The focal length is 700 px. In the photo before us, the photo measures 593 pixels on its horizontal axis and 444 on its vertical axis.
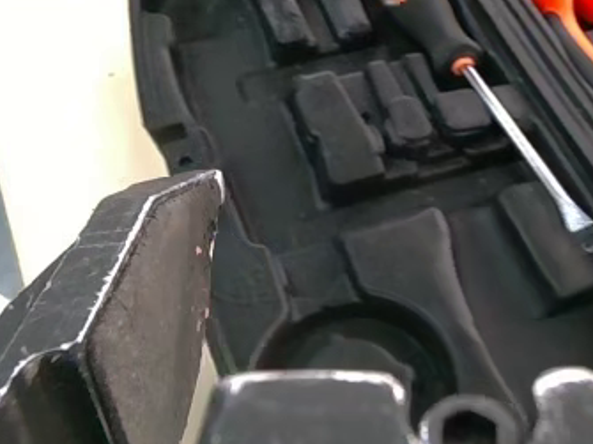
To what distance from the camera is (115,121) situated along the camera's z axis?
0.288m

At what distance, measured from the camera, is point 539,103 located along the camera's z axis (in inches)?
9.87

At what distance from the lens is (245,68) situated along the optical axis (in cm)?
29.2

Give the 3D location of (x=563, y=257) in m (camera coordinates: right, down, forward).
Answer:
(0.088, 0.012, 0.222)

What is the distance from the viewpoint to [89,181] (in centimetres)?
27.2

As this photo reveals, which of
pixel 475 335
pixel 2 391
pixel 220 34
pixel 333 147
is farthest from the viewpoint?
pixel 220 34

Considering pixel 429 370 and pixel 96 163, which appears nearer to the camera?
pixel 429 370

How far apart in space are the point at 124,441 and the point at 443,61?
0.226 m

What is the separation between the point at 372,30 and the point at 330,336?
0.456 ft

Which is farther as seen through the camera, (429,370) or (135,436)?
(429,370)

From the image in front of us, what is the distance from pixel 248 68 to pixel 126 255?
0.231 metres

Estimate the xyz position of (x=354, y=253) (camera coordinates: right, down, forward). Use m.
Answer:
(0.019, 0.010, 0.222)

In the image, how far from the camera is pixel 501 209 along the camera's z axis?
0.235m

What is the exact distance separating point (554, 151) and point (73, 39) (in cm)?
21.0

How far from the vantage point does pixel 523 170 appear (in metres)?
0.246

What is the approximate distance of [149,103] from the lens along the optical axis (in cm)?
25.5

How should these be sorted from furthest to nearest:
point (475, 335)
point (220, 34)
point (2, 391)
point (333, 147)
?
point (220, 34) > point (333, 147) > point (475, 335) > point (2, 391)

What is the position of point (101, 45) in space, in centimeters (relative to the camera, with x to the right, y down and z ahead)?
(-8.3, -7.7, 31.3)

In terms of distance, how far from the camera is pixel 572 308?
218 mm

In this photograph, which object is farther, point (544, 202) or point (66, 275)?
point (544, 202)

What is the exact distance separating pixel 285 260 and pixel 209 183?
13.1 centimetres

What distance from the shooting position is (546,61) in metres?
0.259
